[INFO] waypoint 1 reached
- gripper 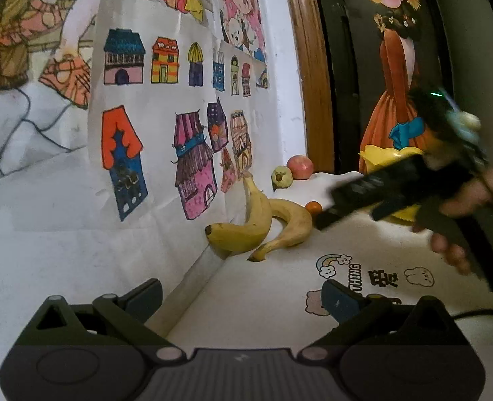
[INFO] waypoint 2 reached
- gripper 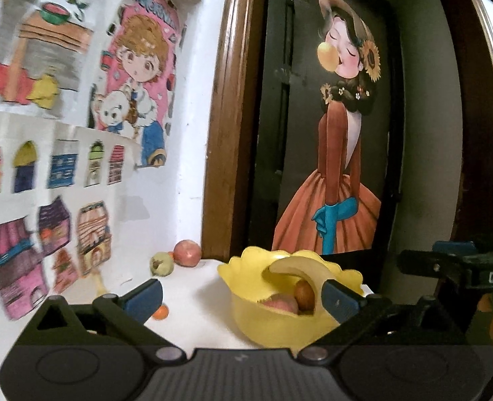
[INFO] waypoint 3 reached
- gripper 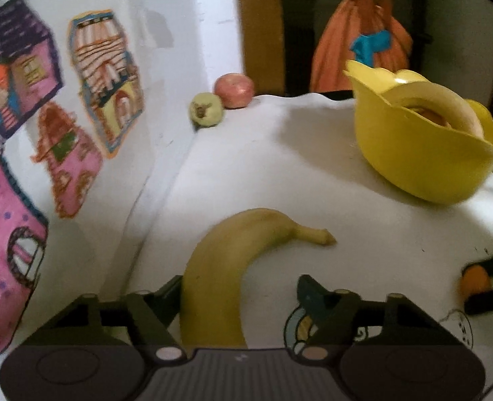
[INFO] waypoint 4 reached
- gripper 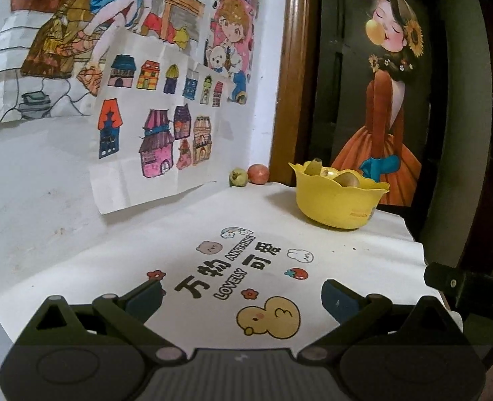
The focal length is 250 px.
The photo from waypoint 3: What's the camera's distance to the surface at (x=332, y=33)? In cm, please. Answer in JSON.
{"estimate_cm": 59.4}
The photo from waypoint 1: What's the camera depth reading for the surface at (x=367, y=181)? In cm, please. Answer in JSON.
{"estimate_cm": 17.8}
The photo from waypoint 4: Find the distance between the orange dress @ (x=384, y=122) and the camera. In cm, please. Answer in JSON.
{"estimate_cm": 96.9}
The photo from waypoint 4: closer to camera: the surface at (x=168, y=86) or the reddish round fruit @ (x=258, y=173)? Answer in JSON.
{"estimate": "surface at (x=168, y=86)"}
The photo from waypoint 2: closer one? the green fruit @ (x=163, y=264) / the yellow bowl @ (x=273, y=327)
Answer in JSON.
{"estimate": "yellow bowl"}
